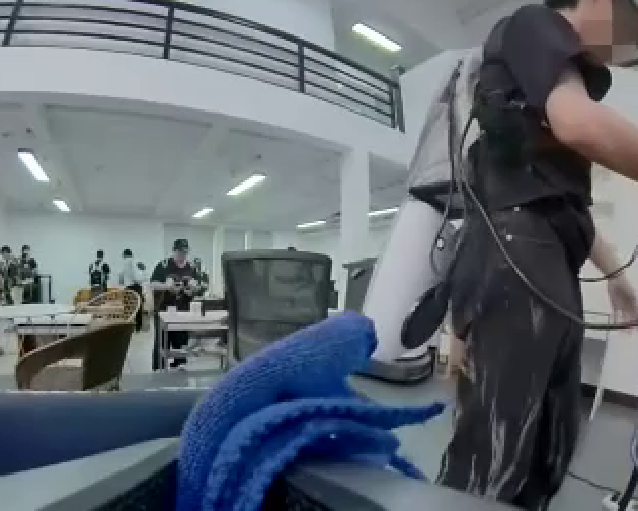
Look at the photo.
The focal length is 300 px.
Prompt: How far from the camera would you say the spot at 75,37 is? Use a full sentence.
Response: In this image, the depth of the spot at 75,37 is roughly 1931mm.

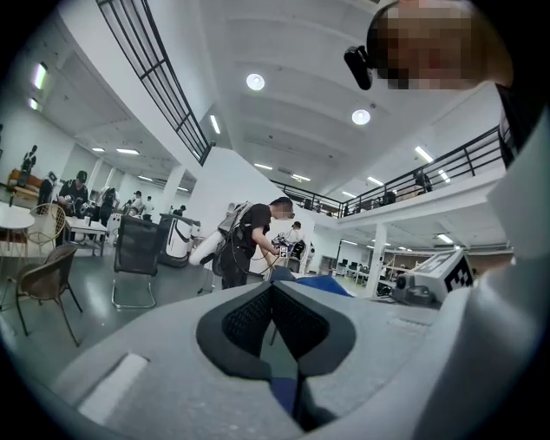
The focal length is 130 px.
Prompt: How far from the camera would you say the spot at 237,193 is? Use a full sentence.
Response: In this image, the depth of the spot at 237,193 is roughly 3640mm.

